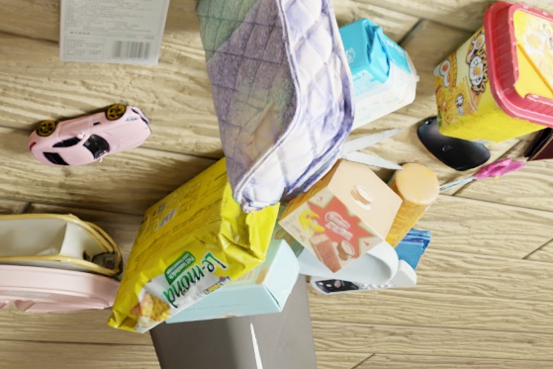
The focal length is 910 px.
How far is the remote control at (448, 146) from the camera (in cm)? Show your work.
Edge pixels: (417, 126), (484, 164)
Actual span across the view ~ 9.0 cm
Apparent span = sqrt((484 - 417)**2 + (164 - 126)**2) = 77 px
Depth = focal length * actual span / apparent span = 910 * 9.0 / 77 = 106.4 cm
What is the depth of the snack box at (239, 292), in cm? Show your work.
Edge pixels: (170, 323), (283, 239)
Actual span across the view ~ 16.8 cm
Apparent span = sqrt((283 - 170)**2 + (323 - 239)**2) = 141 px
Depth = focal length * actual span / apparent span = 910 * 16.8 / 141 = 108.4 cm
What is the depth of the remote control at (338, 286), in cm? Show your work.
Edge pixels: (309, 283), (416, 272)
Actual span across the view ~ 15.2 cm
Apparent span = sqrt((416 - 309)**2 + (283 - 272)**2) = 108 px
Depth = focal length * actual span / apparent span = 910 * 15.2 / 108 = 128.1 cm
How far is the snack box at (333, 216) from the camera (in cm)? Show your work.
Edge pixels: (307, 251), (380, 178)
Actual span across the view ~ 11.9 cm
Apparent span = sqrt((380 - 307)**2 + (251 - 178)**2) = 103 px
Depth = focal length * actual span / apparent span = 910 * 11.9 / 103 = 105.1 cm
